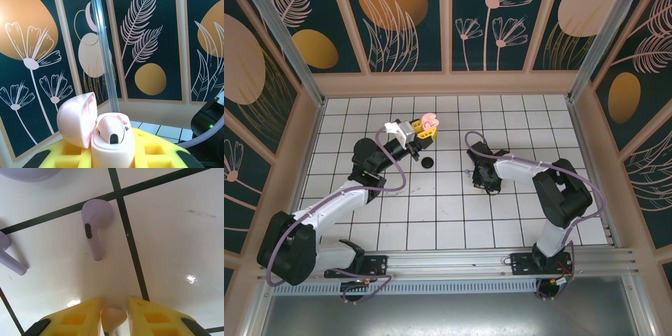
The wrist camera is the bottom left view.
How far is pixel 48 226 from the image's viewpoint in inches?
3.26

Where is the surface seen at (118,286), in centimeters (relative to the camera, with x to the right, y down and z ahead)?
(0.4, 2.1, 8.9)

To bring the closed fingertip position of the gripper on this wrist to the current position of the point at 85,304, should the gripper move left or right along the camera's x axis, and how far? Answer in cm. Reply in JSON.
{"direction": "left", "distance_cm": 1.7}

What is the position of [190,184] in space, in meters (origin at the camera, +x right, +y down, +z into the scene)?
(0.040, -0.035, 0.070)

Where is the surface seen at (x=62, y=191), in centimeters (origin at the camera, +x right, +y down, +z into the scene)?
(-2.8, -3.4, 7.7)

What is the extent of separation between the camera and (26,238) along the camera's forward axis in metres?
0.09

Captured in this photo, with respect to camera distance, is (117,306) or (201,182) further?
(117,306)

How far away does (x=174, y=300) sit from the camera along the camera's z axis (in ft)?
0.29

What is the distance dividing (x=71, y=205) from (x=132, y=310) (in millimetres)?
68

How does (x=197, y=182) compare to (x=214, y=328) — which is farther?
(x=214, y=328)

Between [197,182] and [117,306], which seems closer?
[197,182]

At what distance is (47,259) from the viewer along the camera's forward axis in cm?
8.9

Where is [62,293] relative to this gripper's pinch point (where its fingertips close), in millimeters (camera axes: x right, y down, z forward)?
(-36, -7, 1)

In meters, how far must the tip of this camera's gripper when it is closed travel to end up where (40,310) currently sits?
0.06

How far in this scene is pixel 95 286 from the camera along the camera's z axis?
0.09 m

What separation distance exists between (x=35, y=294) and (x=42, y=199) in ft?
0.21

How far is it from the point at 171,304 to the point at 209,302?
0.91 inches

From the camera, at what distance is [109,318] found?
3.40 inches

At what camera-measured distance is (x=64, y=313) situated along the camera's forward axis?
0.07 meters

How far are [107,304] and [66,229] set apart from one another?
5.6 cm

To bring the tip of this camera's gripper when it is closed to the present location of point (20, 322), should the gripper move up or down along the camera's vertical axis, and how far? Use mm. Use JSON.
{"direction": "down", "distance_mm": 19}

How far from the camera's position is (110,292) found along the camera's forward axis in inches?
3.58

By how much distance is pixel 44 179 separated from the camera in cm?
7.0

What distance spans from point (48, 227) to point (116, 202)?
43mm

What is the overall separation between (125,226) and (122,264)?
23 millimetres
